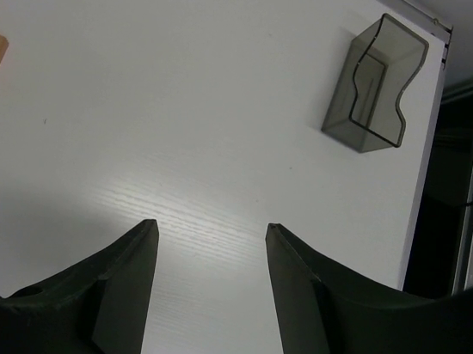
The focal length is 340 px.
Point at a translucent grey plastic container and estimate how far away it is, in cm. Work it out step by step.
Pixel: (387, 54)
Edge pixels: (356, 149), (400, 23)
Span in pixels = √((400 - 356)² + (149 - 23)²) = 133 px
Actual span ≈ 17.6 cm
Distance = focal length · actual span / span in pixels = 340 · 17.6 / 133 = 45.0 cm
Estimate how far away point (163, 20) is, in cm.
40.5
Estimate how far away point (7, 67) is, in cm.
34.9
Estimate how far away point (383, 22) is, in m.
0.439
